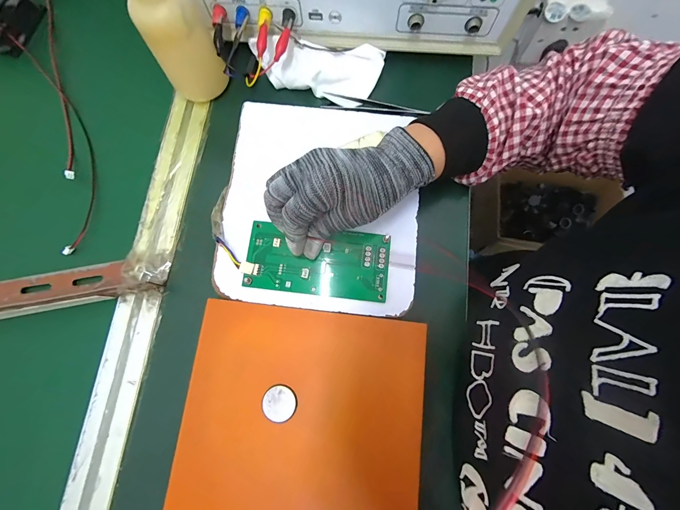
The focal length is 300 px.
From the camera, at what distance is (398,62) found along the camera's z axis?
33.9 centimetres

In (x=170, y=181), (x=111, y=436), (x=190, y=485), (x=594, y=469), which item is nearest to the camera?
(x=594, y=469)

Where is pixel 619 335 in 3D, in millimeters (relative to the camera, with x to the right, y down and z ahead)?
(155, 44, 165)

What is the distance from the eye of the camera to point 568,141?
260mm

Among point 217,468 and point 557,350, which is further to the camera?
point 217,468

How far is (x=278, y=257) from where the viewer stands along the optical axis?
285mm

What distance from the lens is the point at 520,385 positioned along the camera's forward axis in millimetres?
201

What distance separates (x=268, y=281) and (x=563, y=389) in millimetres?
233

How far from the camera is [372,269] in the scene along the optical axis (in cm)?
28.2

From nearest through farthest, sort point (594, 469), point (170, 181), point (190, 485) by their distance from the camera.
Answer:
point (594, 469) < point (190, 485) < point (170, 181)

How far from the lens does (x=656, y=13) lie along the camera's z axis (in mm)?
443

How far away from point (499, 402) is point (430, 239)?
16.3cm

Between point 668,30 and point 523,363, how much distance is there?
62.2 cm

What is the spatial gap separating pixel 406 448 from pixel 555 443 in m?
0.109

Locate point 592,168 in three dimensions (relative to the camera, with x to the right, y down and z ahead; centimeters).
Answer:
(22.2, -7.6, 26.1)

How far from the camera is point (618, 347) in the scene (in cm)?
16.3

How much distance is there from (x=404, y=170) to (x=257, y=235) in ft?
0.491

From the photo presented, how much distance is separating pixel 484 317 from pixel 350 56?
12.23 inches

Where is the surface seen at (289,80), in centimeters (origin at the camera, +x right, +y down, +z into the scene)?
(-5.6, -19.4, 33.1)

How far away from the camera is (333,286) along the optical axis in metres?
0.281

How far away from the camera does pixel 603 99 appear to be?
232 mm

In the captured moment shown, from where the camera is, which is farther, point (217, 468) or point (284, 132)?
point (284, 132)

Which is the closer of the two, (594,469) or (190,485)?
(594,469)
